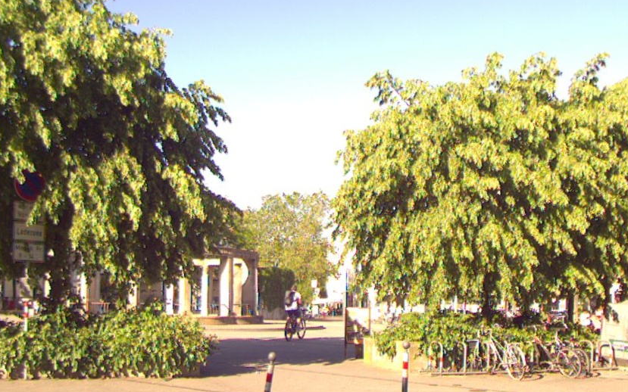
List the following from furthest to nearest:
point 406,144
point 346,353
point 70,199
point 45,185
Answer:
1. point 346,353
2. point 406,144
3. point 45,185
4. point 70,199

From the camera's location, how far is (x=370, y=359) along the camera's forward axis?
55.8ft

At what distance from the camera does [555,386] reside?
1318cm

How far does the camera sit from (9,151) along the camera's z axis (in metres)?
12.7

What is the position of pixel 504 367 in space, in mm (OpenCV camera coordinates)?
(3949, 3419, 15220)

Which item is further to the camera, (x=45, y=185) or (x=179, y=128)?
(x=179, y=128)

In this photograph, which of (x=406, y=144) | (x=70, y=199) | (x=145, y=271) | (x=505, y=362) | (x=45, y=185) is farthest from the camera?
(x=406, y=144)

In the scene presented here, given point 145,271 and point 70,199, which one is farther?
point 145,271

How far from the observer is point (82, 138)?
13576 millimetres

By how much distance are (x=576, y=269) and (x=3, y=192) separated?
1254 centimetres

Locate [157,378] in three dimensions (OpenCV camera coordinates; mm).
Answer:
(-2758, 3100, 12851)

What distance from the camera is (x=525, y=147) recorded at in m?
17.0

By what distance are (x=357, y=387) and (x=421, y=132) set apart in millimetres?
5678

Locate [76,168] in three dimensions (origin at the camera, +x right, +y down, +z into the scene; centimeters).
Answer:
(-422, -46, 1332)

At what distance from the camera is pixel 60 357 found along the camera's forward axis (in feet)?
43.3

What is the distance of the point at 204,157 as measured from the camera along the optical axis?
15599mm

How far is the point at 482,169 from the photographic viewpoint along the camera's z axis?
53.2 ft

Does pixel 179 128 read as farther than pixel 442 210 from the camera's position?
No

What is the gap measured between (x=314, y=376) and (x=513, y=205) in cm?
596

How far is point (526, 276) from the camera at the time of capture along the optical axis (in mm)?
16222

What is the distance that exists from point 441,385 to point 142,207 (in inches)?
245

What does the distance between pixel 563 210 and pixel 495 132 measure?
2167 millimetres

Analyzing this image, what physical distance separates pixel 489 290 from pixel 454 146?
4067 mm
